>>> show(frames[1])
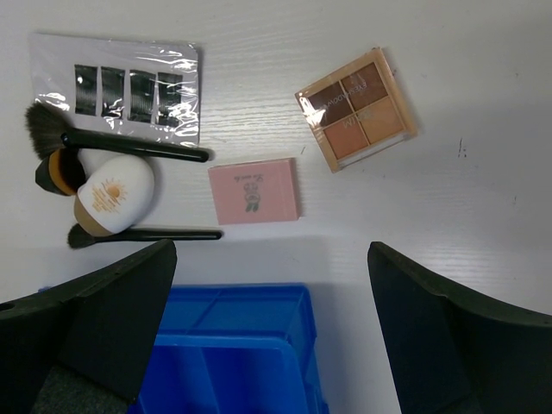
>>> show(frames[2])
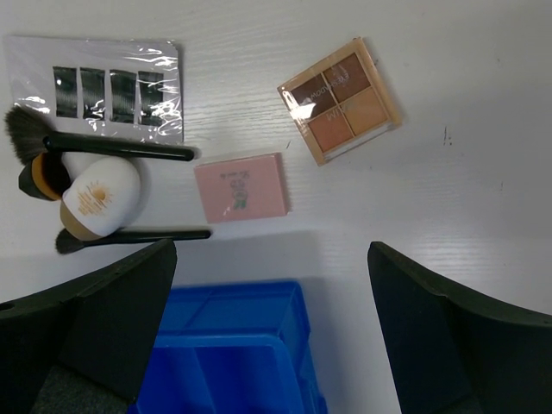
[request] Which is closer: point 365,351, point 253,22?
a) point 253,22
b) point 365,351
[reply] a)
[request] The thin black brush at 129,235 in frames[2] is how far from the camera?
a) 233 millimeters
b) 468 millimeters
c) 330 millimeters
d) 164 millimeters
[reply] c)
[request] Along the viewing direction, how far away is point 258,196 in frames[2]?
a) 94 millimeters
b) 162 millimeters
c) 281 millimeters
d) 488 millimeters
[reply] c)
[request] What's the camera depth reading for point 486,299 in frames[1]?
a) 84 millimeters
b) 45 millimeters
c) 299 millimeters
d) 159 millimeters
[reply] a)
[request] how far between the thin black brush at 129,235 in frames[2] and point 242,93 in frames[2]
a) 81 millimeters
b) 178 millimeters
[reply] b)
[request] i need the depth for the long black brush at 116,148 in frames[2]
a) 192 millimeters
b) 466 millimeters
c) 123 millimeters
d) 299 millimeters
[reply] d)
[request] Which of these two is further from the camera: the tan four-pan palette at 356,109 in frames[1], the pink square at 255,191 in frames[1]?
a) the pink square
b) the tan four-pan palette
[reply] a)
